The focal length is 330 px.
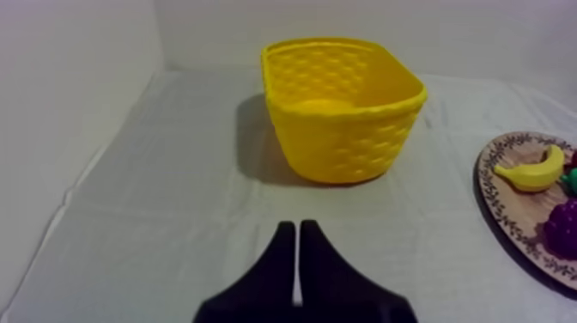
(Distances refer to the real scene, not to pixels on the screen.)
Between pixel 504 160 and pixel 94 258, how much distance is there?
0.57 metres

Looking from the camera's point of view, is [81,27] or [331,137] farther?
[81,27]

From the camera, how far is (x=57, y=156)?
37.8 cm

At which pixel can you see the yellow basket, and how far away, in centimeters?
[343,112], 32.5 centimeters

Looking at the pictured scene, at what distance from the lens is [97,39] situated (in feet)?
1.45

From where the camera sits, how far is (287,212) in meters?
0.38

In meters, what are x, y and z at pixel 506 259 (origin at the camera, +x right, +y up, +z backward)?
(0.245, -0.108, -0.304)

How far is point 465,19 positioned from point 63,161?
0.79m

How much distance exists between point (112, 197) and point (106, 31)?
28.2 cm

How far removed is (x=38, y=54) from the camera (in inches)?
12.47

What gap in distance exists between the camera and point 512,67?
62.7 centimetres

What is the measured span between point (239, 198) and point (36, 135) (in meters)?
0.28

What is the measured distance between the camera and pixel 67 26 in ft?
1.19

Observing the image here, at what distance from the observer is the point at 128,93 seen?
0.56 m

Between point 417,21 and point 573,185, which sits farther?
point 417,21

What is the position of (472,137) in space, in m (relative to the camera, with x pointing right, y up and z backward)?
(0.301, 0.044, -0.483)

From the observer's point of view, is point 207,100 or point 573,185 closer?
point 573,185

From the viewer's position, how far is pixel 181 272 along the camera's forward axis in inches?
12.38
